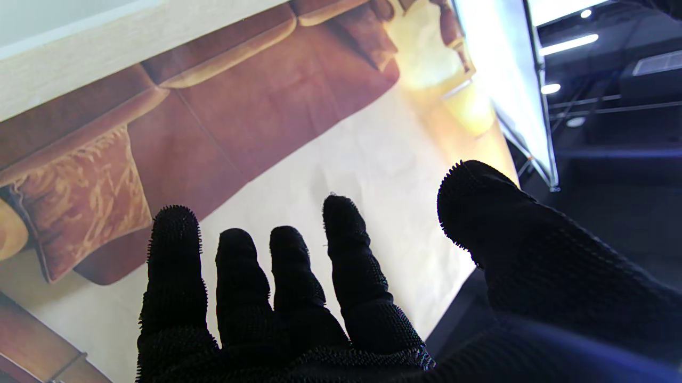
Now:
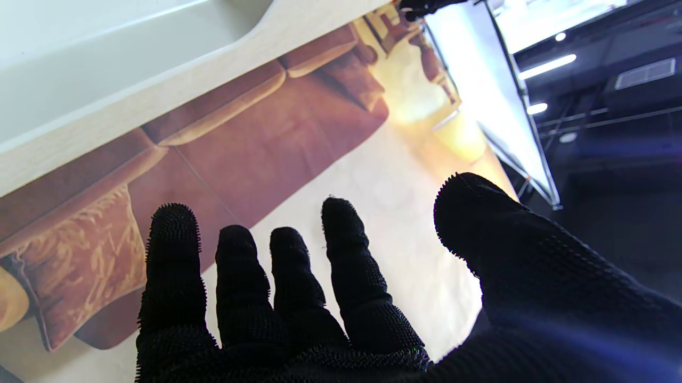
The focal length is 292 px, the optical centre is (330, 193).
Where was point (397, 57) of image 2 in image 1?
[415, 15]
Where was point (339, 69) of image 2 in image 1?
[353, 23]
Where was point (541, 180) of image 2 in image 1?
[543, 160]
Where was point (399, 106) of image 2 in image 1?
[411, 69]
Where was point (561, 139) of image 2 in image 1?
[569, 123]
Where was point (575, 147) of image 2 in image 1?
[581, 132]
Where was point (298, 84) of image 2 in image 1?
[308, 34]
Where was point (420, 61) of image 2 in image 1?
[438, 23]
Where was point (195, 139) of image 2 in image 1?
[198, 84]
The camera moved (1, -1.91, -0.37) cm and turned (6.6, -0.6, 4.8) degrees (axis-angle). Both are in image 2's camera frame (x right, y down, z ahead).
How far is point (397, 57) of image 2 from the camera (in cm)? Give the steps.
In image 1: (415, 15)
Lens distortion: small
With the camera's turn undone = (415, 15) rotated by (-6.6, 0.6, -4.8) degrees = (400, 52)
Parallax in y = 52 - 57 = -5 px, too small to triangulate
Estimated depth ≈ 107.2 cm
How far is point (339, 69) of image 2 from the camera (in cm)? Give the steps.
In image 1: (353, 23)
Lens distortion: small
With the camera's turn undone = (353, 23) rotated by (-6.6, 0.6, -4.8) degrees = (343, 64)
Parallax in y = 64 - 69 = -5 px, too small to triangulate
Estimated depth ≈ 92.6 cm
